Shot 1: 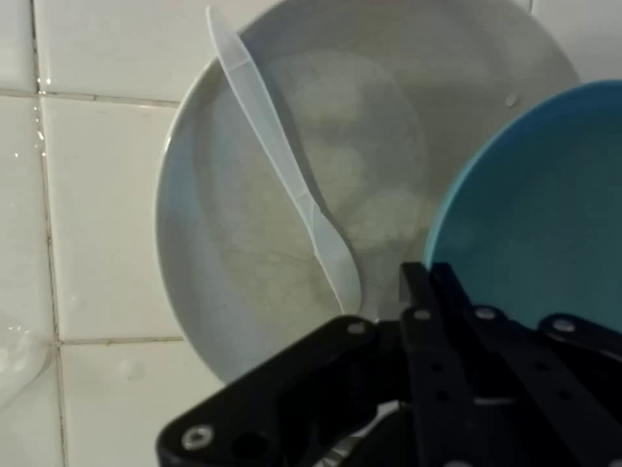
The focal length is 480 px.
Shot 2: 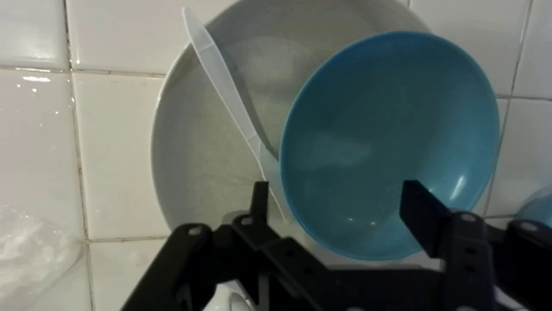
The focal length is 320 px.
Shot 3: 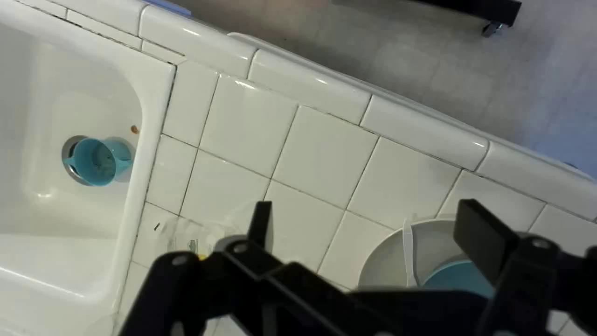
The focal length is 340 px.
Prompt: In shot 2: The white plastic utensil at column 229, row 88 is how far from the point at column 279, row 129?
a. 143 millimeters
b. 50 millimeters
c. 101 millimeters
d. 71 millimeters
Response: b.

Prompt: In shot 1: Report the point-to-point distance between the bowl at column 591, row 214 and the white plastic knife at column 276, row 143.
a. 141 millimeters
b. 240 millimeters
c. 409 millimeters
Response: a.

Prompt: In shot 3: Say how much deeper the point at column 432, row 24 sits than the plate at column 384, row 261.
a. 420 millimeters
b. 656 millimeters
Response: b.

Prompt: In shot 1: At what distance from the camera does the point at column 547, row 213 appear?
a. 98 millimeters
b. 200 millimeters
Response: b.

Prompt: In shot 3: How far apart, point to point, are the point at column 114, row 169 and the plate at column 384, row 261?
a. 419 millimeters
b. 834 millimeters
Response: a.

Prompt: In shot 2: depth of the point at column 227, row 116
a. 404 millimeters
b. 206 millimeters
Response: b.

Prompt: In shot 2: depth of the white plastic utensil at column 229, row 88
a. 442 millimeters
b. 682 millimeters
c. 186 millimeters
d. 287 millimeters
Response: c.

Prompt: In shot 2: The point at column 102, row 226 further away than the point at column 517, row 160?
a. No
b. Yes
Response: a.

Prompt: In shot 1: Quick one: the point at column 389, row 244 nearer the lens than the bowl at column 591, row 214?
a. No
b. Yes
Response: a.

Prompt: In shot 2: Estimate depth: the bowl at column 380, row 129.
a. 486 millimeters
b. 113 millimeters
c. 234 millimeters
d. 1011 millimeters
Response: c.

